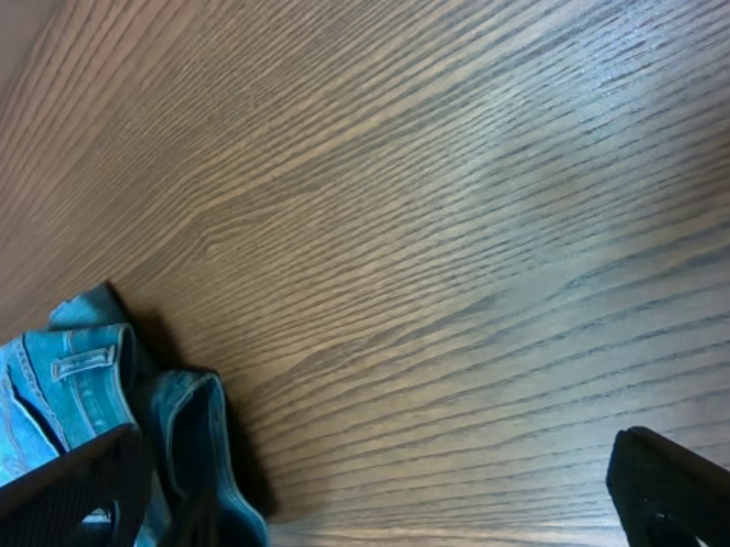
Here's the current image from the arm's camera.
**With 0.5 metres more along my pointing direction, would I still be short of the jeans located at x=69, y=382?**
no

**so is the jeans located at x=69, y=382 left of the tool tip or what**
yes

